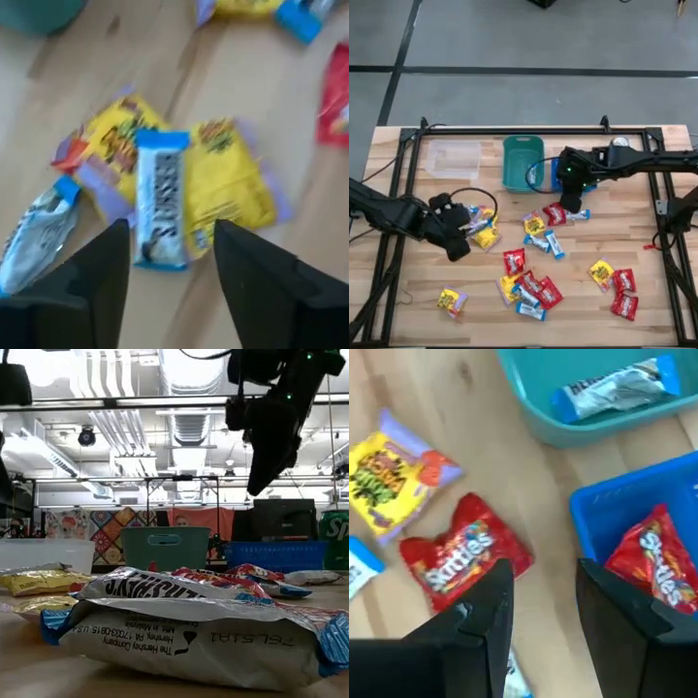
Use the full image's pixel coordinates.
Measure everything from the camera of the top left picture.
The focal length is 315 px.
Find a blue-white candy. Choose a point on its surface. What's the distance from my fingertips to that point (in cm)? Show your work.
Where the fingertips would meet: at (173, 232), depth ~ 11.0 cm
Blue-white candy: at (159, 210), depth ~ 18.9 cm
Ahead = object depth - fingertip depth = 18.9 - 11.0 = 7.9 cm
Right of the fingertips ~ -0.1 cm
Down from the fingertips ~ 0.1 cm
Straight-line distance = sqrt(ahead**2 + right**2 + down**2) = sqrt(7.9**2 + (-0.1)**2 + 0.1**2) = 7.9 cm
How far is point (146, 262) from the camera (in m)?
0.192
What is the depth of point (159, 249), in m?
0.188
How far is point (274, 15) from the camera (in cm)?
22.8
